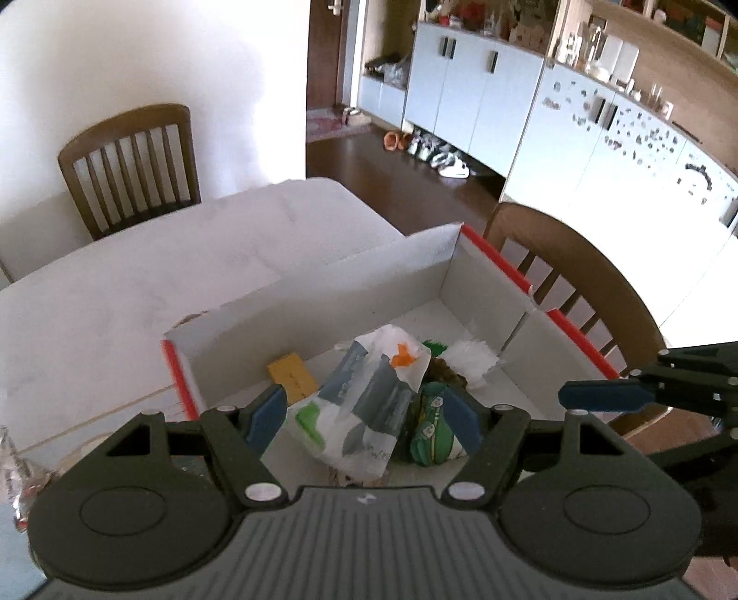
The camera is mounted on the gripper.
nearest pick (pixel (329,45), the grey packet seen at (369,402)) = The grey packet seen at (369,402).
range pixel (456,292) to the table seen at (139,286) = 15.2 inches.
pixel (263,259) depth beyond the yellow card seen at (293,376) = 5.3 inches.
